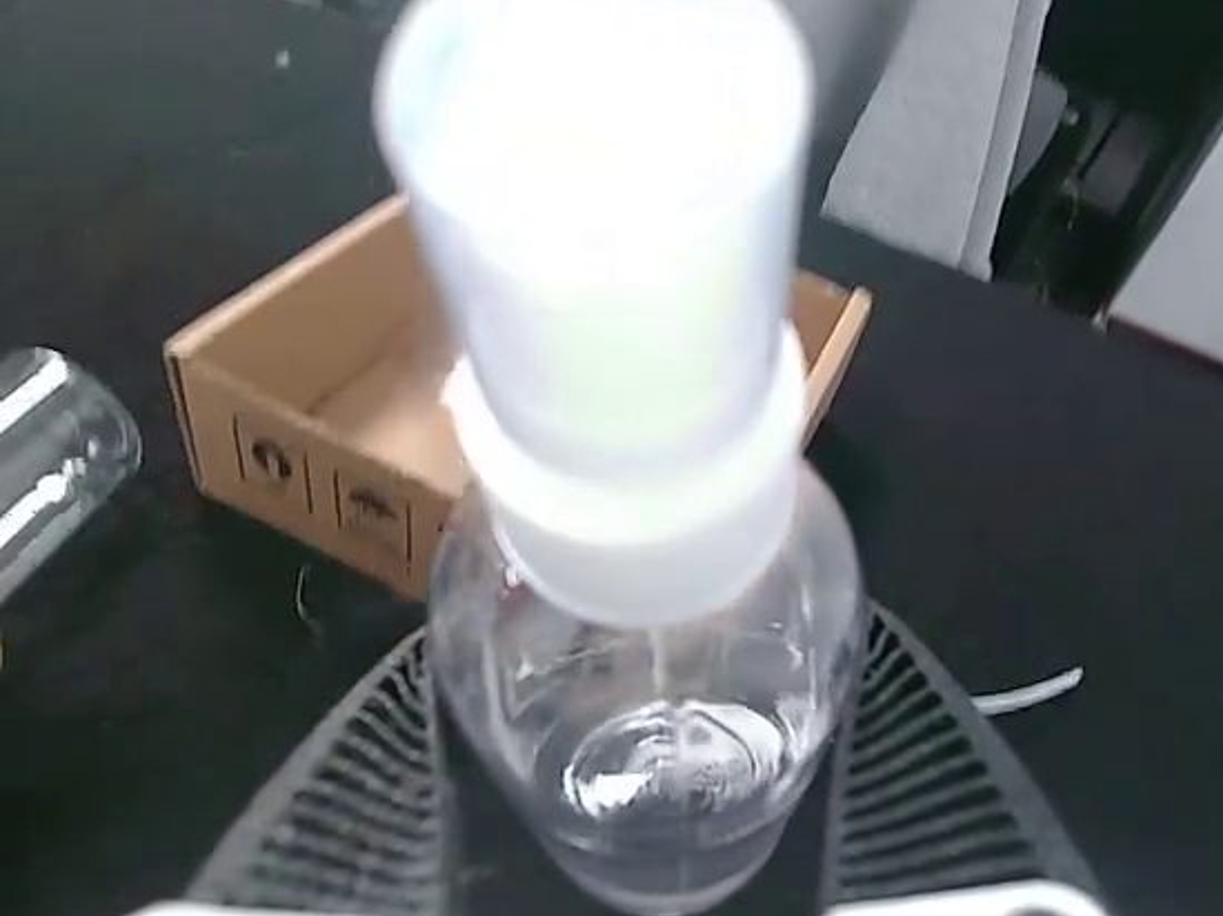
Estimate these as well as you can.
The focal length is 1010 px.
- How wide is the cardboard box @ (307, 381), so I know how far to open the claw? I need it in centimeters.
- 7.8 cm
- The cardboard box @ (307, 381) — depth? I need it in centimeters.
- 31.8 cm
